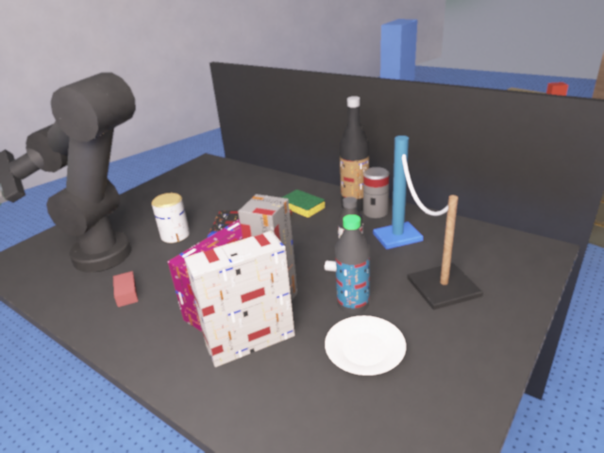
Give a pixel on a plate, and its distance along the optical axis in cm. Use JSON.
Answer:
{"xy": [365, 345], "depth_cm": 84.9}

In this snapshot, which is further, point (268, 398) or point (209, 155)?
point (209, 155)

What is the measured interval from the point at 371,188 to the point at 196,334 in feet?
1.856

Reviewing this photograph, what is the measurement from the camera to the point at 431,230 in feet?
3.833

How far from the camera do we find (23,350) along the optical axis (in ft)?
5.975

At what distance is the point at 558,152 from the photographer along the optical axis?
1.103 metres

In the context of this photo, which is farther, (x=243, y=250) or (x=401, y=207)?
(x=401, y=207)

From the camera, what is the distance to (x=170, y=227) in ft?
3.868

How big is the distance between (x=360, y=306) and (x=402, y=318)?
83 mm

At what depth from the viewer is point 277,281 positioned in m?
0.810

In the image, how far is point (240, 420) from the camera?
2.421 ft

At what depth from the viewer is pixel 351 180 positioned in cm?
122.9

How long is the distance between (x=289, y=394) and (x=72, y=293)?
1.909ft

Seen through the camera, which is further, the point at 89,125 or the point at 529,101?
the point at 529,101

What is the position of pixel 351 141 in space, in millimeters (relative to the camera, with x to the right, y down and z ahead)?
(125, -216, 1179)

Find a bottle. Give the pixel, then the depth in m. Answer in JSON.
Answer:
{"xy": [353, 155], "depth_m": 1.190}

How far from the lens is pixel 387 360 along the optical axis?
0.807m

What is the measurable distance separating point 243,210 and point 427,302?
0.412 meters

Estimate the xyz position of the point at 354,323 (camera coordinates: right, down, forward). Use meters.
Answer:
(0.100, 0.184, 0.887)

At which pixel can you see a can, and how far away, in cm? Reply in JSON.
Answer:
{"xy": [171, 217], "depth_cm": 116.5}
